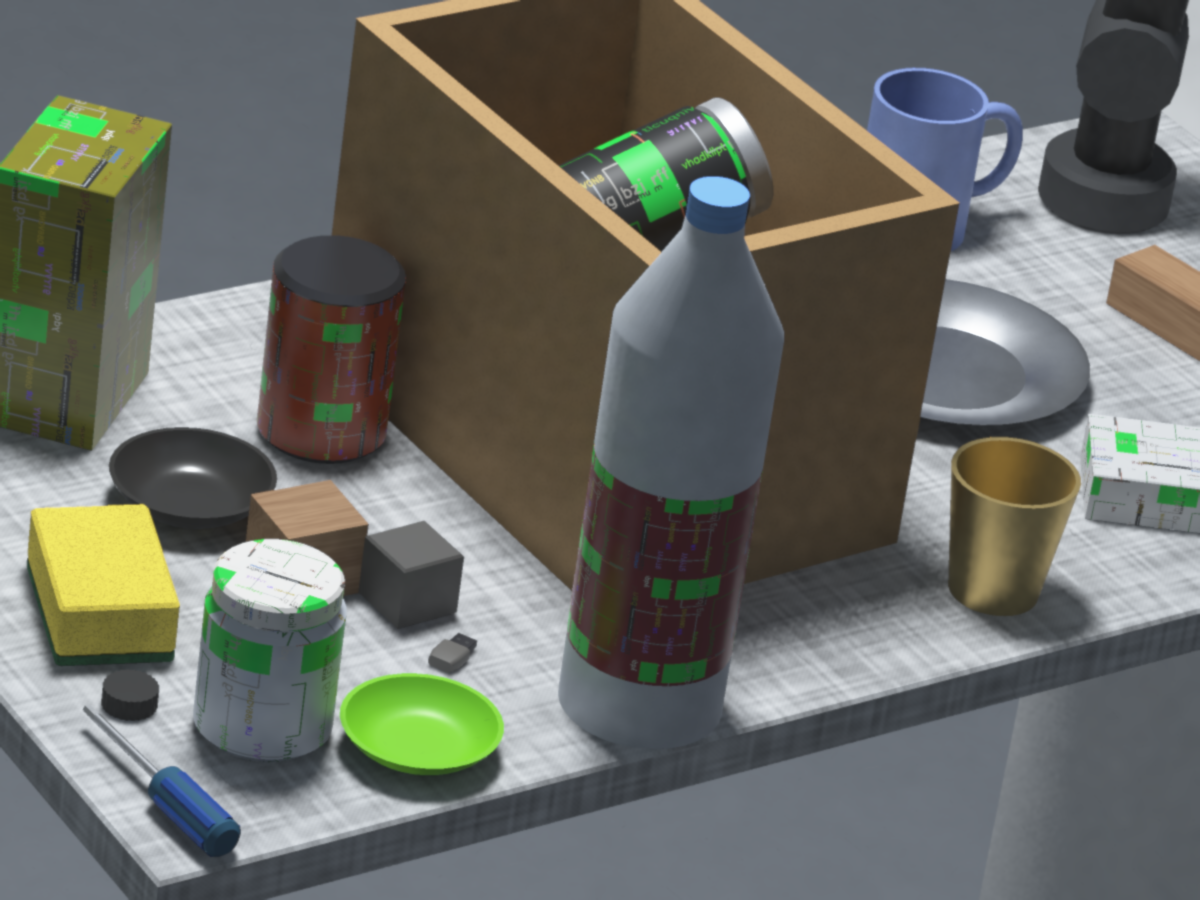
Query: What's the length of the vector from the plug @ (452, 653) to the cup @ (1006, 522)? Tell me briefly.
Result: My estimate is 0.32 metres.
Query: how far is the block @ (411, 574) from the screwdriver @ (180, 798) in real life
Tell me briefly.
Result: Around 0.23 metres, point to point.
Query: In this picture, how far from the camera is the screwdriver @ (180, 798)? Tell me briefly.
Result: 2.69 metres.
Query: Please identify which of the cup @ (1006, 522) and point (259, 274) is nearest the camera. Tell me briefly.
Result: the cup @ (1006, 522)
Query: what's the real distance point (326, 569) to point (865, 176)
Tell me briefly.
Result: Somewhere around 0.41 metres.
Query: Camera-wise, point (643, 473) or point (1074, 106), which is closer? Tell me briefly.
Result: Point (643, 473) is closest.
